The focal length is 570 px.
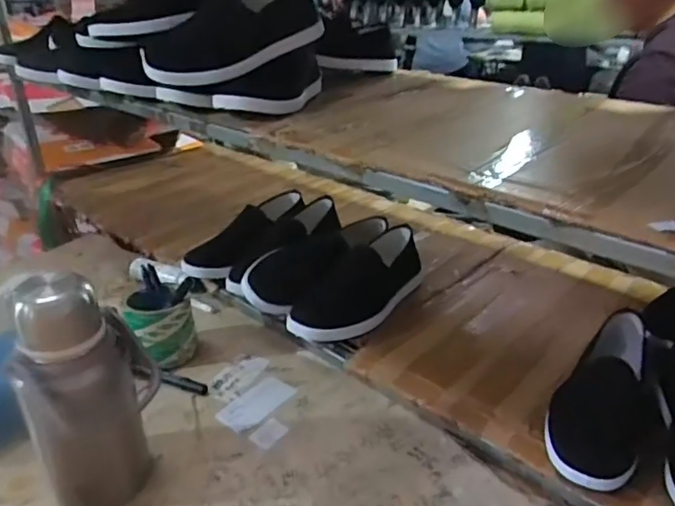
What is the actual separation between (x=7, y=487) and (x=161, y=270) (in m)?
0.465

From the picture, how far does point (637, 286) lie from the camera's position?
935mm

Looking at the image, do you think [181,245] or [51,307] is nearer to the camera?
[51,307]

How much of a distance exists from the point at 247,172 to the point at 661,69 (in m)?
1.032

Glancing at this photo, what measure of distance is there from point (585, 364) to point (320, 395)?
332 mm

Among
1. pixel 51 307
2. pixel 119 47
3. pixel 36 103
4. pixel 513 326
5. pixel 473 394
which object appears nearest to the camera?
pixel 51 307

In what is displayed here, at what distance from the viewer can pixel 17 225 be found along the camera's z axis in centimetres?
247.0

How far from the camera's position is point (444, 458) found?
0.662 metres

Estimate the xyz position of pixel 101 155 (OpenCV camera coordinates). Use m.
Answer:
(-0.666, -0.276, 1.645)

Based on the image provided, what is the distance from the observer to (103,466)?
0.564 meters

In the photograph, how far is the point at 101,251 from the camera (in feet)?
3.820

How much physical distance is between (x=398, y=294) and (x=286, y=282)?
7.15 inches

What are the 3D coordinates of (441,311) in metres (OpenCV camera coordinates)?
(0.166, 0.093, 0.893)

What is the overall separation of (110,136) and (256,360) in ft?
3.492

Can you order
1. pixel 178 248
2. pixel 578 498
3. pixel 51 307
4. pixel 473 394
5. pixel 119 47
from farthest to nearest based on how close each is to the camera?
pixel 178 248 → pixel 119 47 → pixel 473 394 → pixel 578 498 → pixel 51 307

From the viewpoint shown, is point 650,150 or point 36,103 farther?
point 36,103

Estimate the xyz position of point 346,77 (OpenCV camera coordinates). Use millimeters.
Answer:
(19, -348, 1129)

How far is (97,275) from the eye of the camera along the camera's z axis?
3.548 feet

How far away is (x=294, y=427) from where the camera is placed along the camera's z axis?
69.0 centimetres

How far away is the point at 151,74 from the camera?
819 millimetres

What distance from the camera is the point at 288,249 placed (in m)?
0.861

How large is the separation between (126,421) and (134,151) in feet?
4.135

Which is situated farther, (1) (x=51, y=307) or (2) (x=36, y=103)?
(2) (x=36, y=103)
